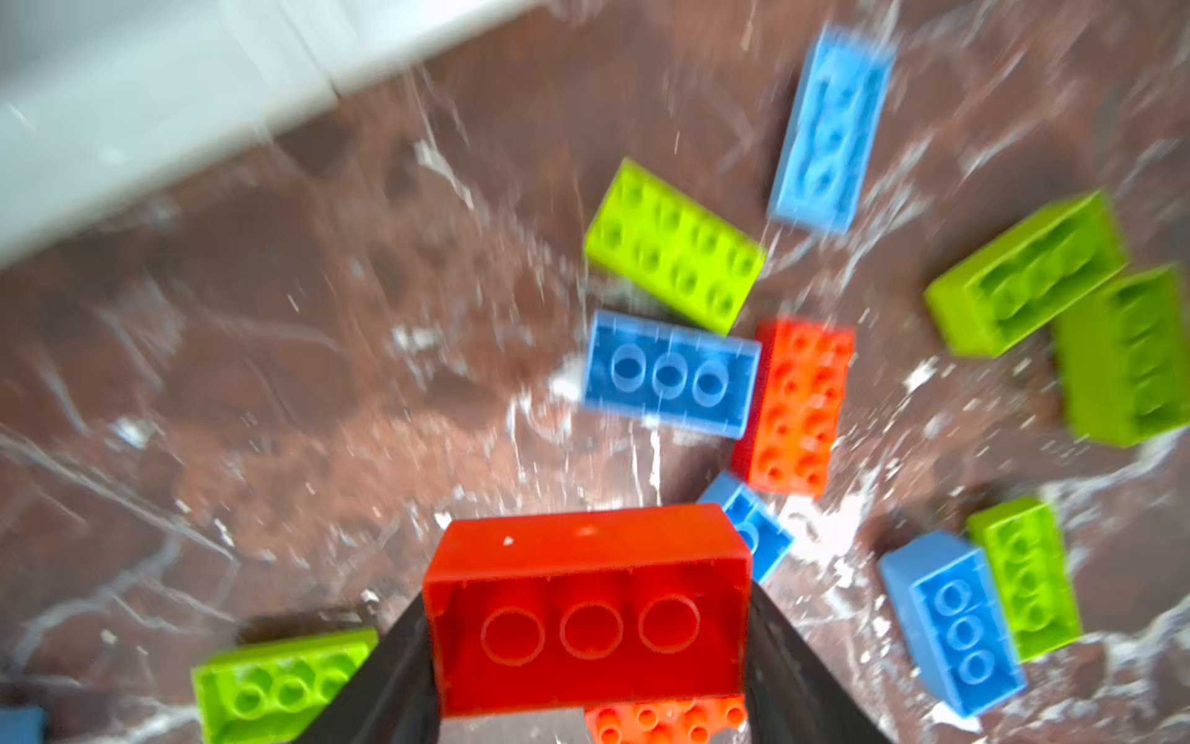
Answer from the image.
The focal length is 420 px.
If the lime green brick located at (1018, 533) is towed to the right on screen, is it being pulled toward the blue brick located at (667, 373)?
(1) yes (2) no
(2)
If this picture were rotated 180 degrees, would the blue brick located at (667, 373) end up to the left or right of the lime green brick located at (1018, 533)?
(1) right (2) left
(1)
